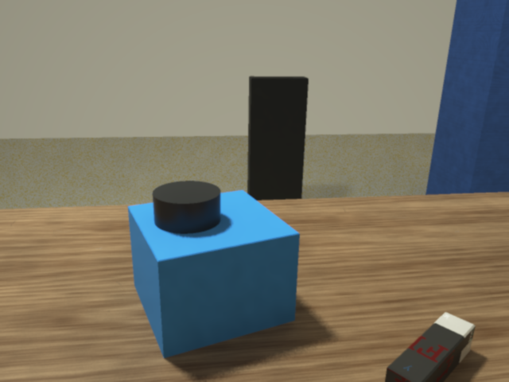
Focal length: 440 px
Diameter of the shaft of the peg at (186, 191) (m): 0.038
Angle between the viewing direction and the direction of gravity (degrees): 70
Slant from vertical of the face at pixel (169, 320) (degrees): 0
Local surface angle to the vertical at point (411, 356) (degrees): 90
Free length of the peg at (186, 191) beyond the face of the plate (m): 0.017
